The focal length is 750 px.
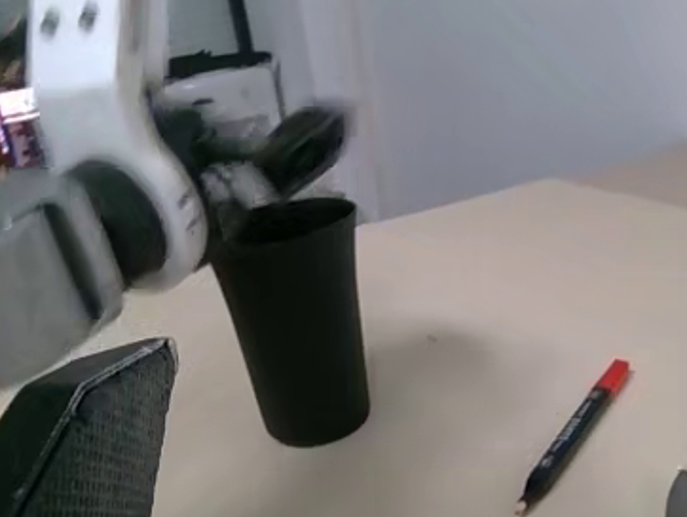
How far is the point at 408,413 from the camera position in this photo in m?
0.39

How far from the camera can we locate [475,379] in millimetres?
407

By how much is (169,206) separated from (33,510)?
195mm

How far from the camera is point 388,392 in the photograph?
1.344ft

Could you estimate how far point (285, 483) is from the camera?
0.34 m

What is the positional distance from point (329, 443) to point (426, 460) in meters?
0.05

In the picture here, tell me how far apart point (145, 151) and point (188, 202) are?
22 millimetres

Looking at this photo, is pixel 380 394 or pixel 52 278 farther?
pixel 380 394

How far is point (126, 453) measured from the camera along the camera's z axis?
0.268 feet

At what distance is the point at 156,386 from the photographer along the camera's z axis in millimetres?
93

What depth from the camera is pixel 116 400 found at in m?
0.08

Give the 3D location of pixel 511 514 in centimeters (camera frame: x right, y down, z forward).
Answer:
(6.9, 10.4, 29.7)

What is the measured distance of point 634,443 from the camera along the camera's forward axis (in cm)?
32.4

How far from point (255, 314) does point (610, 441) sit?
173 millimetres

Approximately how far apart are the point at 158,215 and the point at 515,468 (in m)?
0.19

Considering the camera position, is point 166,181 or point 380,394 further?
point 380,394

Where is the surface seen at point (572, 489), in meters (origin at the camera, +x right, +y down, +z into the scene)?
(0.096, 0.096, 0.304)

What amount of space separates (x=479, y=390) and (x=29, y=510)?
0.35 m

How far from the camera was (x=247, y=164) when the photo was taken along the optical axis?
277 millimetres

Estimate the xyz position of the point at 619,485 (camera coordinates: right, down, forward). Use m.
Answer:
(0.114, 0.093, 0.299)
